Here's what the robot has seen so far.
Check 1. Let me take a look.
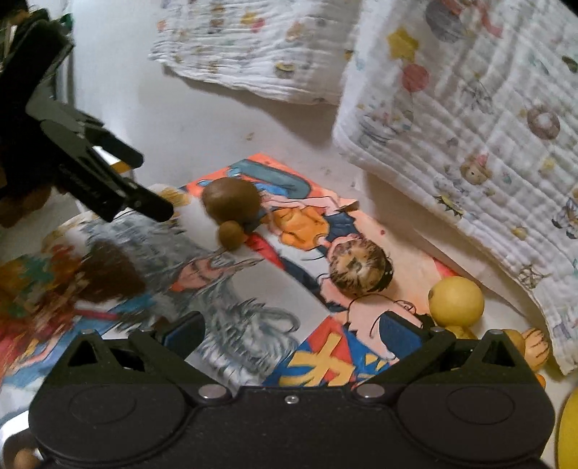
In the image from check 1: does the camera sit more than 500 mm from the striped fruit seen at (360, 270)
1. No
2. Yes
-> 1. No
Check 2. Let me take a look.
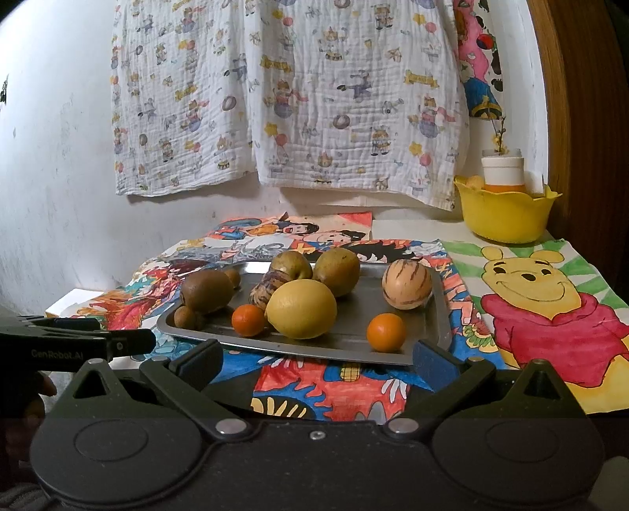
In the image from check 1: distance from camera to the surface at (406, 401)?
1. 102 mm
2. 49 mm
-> 2. 49 mm
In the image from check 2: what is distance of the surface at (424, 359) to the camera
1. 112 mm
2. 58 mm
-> 1. 112 mm
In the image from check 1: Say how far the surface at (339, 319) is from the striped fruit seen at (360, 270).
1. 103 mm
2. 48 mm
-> 2. 48 mm
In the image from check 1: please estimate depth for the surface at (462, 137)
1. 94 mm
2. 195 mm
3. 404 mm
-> 2. 195 mm
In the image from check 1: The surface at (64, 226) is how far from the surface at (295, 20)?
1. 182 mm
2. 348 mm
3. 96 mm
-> 2. 348 mm
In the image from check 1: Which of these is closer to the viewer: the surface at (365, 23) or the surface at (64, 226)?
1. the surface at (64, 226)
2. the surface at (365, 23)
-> 2. the surface at (365, 23)
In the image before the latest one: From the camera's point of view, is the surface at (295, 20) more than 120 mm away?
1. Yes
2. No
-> 1. Yes
